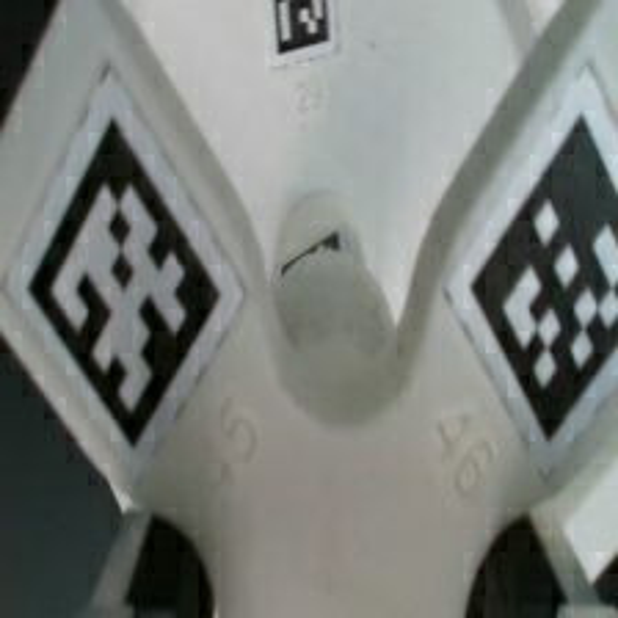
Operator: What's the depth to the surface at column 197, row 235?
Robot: around 6.1 centimeters
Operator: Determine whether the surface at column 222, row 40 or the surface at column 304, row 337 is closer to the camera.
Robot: the surface at column 304, row 337
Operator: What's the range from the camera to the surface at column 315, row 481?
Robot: around 7.0 centimeters
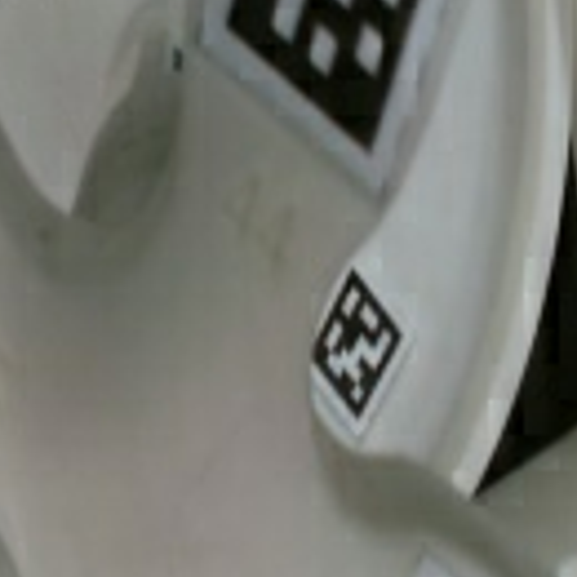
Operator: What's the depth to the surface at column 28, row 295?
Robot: around 8.3 centimeters
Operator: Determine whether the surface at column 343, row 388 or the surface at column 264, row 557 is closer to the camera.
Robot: the surface at column 264, row 557
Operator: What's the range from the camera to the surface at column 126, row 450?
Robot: around 8.9 centimeters
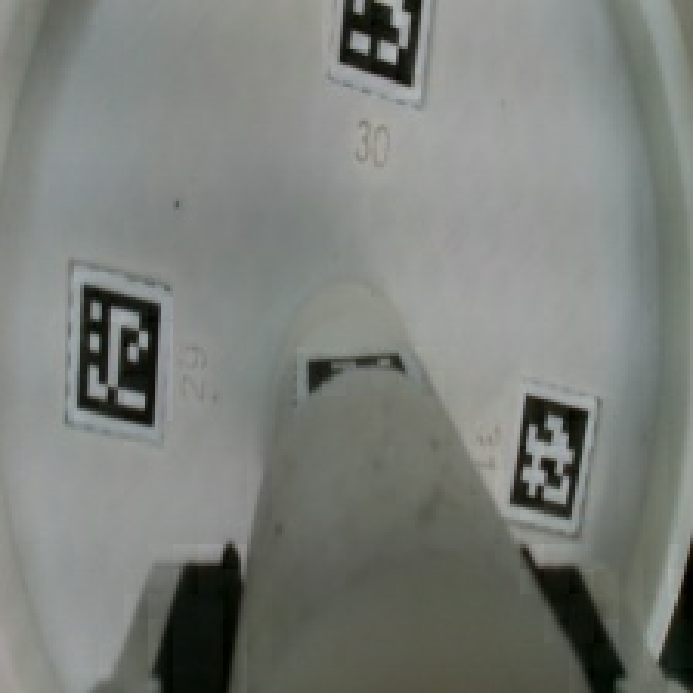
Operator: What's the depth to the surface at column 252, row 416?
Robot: around 14.0 centimeters
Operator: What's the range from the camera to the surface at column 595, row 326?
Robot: around 14.6 centimeters
